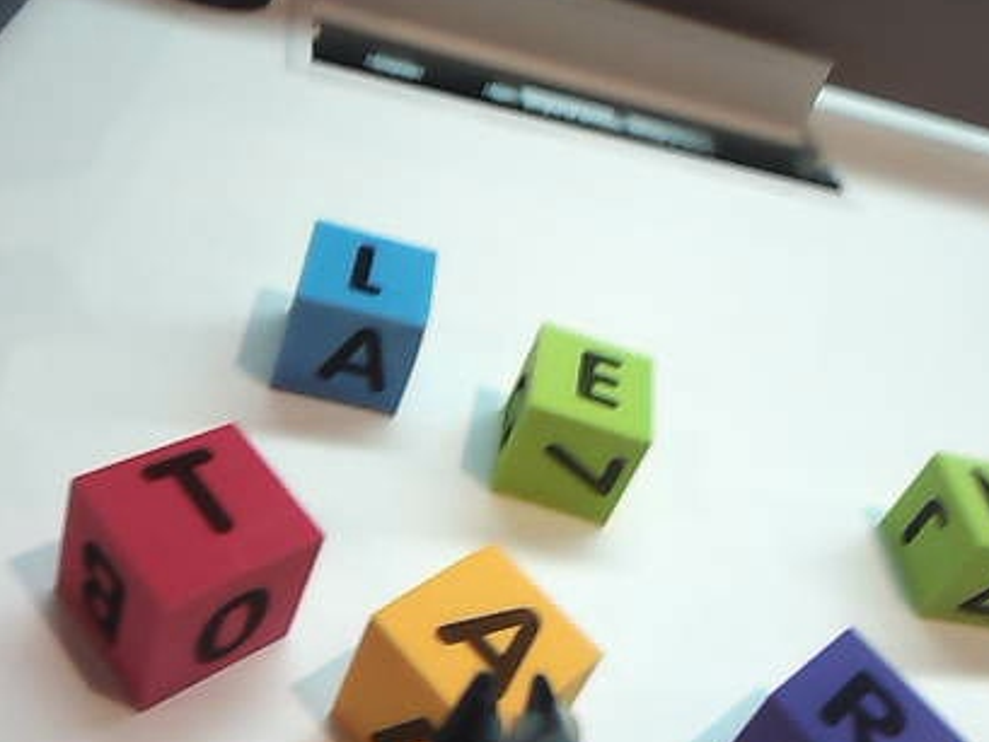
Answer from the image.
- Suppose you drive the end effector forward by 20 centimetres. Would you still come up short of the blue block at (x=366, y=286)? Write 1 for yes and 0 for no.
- 1
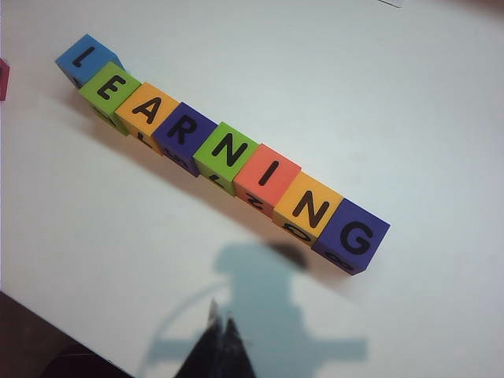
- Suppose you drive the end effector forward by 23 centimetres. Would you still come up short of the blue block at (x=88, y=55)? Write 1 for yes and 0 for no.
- 1
